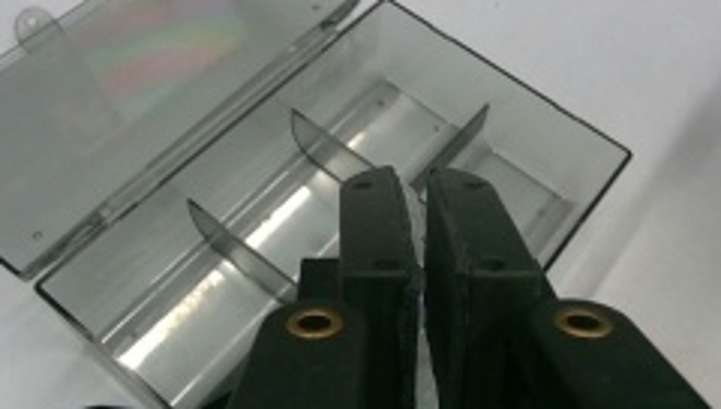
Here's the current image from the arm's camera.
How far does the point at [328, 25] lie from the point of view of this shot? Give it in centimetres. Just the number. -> 27.3
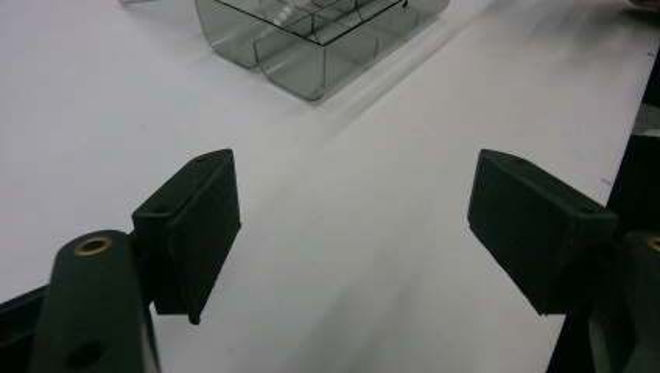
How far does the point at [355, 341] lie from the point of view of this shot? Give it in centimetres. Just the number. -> 13.4
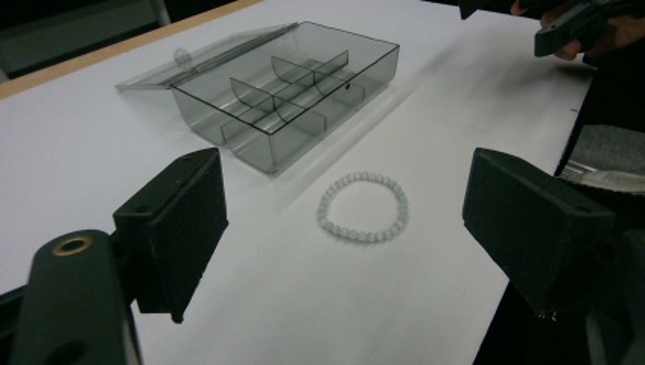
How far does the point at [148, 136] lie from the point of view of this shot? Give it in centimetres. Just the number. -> 30.8
